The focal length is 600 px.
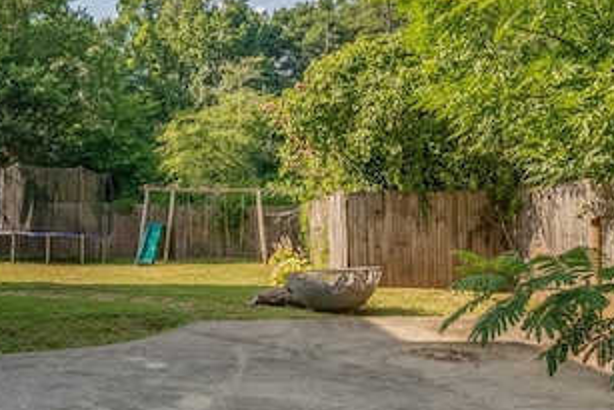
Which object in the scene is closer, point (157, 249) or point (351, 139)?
point (351, 139)

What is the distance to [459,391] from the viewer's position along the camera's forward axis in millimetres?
3647

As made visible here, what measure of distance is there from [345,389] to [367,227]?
17.6ft

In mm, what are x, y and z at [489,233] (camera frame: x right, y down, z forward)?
(2374, 412, 8915)

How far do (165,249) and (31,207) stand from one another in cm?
364

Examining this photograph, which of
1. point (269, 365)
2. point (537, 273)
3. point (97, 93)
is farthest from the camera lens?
point (97, 93)

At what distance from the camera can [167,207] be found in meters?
17.0

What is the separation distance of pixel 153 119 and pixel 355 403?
2147 cm

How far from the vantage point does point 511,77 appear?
6.75m

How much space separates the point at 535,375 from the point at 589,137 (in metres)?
2.94

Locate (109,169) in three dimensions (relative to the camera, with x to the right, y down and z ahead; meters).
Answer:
(-6.42, -1.18, 18.47)

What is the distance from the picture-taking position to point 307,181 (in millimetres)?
10437

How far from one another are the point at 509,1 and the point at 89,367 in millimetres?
3030

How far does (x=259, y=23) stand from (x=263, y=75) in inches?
170

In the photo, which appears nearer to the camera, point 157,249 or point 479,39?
point 479,39

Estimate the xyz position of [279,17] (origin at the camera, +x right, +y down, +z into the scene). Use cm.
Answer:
(-185, -1036, 3418)

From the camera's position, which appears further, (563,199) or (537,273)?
(563,199)

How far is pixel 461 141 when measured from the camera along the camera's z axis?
865 cm

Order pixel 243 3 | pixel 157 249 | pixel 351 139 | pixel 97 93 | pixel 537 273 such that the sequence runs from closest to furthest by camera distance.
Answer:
pixel 537 273, pixel 351 139, pixel 157 249, pixel 97 93, pixel 243 3

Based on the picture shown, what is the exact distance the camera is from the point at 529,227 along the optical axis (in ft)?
27.9

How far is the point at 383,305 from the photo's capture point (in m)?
7.40

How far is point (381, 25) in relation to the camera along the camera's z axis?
29.2m

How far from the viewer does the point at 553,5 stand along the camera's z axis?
269 centimetres
